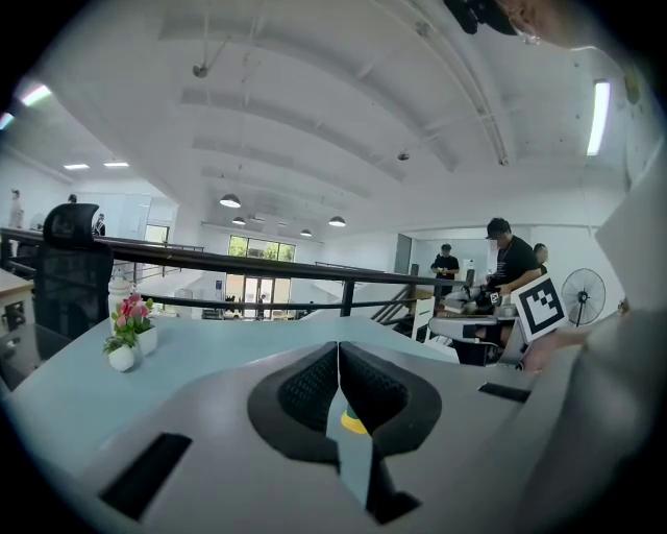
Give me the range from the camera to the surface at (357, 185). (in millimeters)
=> Around 4384 mm.
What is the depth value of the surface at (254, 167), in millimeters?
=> Around 3545 mm.
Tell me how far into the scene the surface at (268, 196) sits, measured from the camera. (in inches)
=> Around 195.9 in.
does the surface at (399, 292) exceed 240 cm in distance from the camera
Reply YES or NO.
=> YES.
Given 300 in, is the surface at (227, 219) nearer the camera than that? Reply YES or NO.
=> YES.
